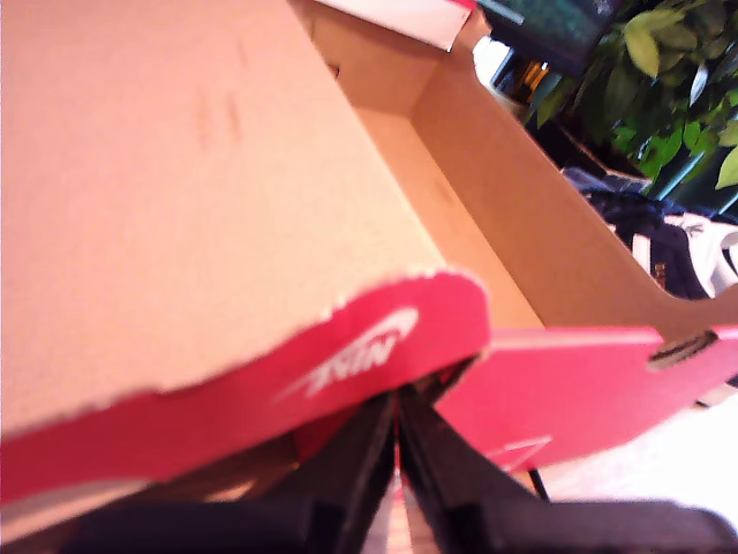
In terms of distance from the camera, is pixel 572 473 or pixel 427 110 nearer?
pixel 572 473

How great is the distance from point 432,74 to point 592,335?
1.059 feet

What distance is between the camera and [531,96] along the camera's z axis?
61.1 cm

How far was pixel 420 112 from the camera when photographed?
442mm

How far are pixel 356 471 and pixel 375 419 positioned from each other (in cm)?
2.1

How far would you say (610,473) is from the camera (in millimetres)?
300

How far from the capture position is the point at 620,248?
0.32 m

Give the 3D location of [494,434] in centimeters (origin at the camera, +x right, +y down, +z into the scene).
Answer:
(4.1, 5.4, 19.1)

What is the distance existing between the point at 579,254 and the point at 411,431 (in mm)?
266

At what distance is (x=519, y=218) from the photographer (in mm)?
371

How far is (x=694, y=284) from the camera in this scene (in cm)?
39.0

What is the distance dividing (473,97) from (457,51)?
38 mm

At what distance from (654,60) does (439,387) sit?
550mm

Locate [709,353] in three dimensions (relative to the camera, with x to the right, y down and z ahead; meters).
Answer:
(0.134, 0.027, 0.214)

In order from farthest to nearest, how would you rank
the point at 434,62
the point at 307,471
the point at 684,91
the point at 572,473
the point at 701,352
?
the point at 684,91 > the point at 434,62 > the point at 572,473 > the point at 701,352 > the point at 307,471

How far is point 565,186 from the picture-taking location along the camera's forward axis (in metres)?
0.34

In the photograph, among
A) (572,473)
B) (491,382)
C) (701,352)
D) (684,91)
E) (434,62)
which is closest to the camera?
(491,382)

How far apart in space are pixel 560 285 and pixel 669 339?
0.248 ft

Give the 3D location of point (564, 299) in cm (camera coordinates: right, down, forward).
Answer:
(12.0, 0.8, 34.6)

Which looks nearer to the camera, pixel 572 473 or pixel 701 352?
pixel 701 352

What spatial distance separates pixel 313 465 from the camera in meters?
0.09

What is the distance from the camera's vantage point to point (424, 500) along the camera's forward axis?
8.9 cm

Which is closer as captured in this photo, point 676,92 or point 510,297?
point 510,297
